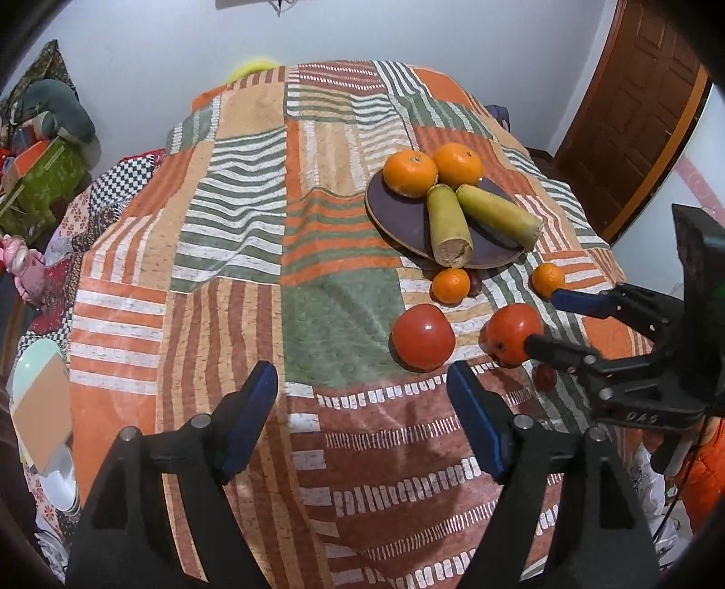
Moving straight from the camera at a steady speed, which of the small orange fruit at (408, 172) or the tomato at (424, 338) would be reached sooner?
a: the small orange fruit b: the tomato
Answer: b
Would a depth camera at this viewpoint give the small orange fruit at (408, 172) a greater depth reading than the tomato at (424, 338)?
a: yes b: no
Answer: a
